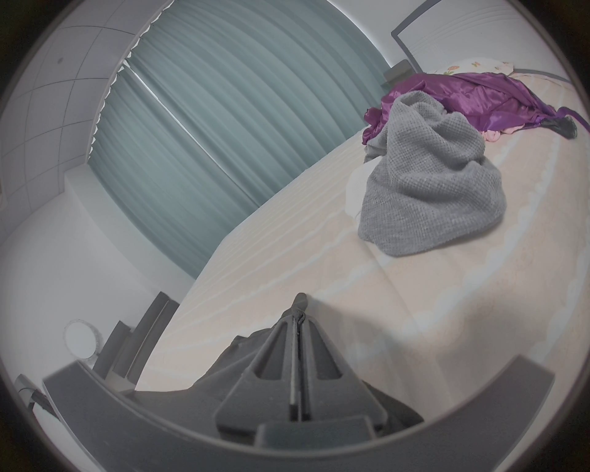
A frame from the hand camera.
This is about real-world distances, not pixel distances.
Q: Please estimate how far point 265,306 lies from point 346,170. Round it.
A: approx. 41 centimeters
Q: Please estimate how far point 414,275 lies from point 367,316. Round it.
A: approx. 6 centimeters
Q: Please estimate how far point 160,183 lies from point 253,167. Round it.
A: approx. 113 centimeters
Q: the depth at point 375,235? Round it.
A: approx. 16 centimeters
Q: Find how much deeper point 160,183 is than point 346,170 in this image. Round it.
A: approx. 95 centimeters
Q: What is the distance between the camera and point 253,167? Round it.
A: approx. 128 centimeters
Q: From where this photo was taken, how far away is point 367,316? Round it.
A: approx. 13 centimeters
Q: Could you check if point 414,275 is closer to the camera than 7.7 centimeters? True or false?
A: false
